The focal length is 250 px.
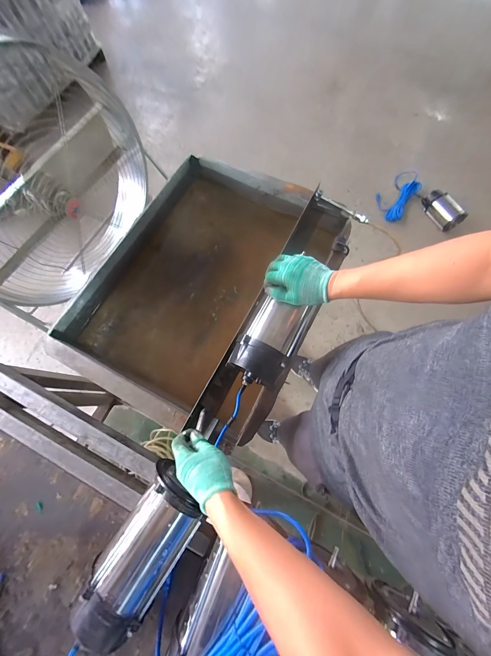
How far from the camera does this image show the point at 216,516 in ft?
1.130

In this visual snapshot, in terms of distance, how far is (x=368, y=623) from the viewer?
0.260 meters

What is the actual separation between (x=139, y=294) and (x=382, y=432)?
737 millimetres

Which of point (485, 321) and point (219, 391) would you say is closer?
point (485, 321)

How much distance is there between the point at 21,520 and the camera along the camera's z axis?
52.0 centimetres

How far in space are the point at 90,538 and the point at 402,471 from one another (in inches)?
24.25

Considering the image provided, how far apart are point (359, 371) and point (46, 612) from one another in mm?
743

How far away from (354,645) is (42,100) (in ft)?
9.045

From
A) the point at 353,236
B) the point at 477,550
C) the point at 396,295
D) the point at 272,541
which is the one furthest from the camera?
the point at 353,236

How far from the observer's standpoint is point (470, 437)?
0.193 m

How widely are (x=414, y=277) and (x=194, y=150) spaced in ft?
6.465

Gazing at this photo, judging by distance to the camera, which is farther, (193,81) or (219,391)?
(193,81)

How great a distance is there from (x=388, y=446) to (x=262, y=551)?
0.663ft

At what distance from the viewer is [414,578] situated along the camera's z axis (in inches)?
12.14

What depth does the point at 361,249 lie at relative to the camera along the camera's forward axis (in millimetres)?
1508

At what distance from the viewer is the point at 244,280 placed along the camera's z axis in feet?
2.816

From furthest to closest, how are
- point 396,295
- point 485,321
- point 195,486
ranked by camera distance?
point 396,295 → point 195,486 → point 485,321

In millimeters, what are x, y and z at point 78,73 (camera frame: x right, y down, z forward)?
(-532, -809, 794)

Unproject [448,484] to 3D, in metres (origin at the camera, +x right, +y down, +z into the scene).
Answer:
(0.156, 0.120, 0.191)

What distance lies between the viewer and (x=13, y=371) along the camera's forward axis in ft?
2.116

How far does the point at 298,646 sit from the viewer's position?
250 millimetres

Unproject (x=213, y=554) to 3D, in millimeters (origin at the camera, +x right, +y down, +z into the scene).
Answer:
(-55, 388, 427)

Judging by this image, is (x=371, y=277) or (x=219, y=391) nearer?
(x=371, y=277)
